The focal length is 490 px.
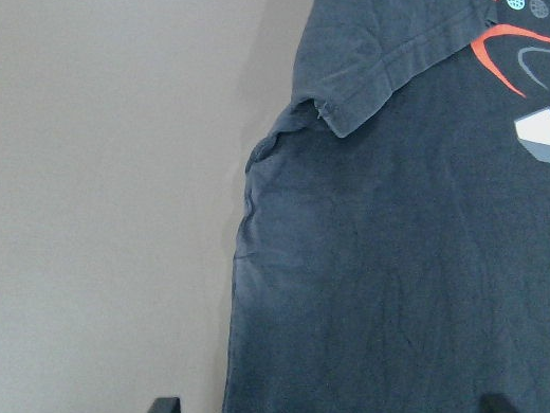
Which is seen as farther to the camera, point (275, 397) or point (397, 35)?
point (397, 35)

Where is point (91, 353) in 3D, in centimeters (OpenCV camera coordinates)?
(-9.2, 7.4, 24.8)

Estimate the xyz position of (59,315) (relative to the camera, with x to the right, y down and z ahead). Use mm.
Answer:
(-109, 55, 251)

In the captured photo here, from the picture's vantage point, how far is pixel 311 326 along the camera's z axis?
278 millimetres

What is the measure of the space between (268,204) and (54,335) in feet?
0.438

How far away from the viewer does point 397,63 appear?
33.3 cm

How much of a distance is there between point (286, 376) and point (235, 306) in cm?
4.7

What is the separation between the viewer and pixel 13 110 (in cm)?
28.4

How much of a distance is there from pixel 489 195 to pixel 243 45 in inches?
7.74

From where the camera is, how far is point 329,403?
267mm

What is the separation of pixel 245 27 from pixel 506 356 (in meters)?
0.275

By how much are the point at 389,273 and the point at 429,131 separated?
0.109 metres

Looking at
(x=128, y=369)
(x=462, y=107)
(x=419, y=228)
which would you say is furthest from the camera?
(x=462, y=107)

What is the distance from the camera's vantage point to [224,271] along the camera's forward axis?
0.921 ft

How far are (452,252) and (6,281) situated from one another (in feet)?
0.847

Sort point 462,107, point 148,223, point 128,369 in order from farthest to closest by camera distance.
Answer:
point 462,107, point 148,223, point 128,369

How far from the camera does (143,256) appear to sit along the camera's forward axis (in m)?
0.273

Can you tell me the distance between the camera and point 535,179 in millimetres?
349

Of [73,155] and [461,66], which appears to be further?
[461,66]

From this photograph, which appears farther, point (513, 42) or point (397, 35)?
point (513, 42)

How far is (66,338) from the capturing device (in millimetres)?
248

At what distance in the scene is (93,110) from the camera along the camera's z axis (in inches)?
11.64

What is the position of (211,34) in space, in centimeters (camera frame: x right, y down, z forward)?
(-4.3, -11.5, 33.5)
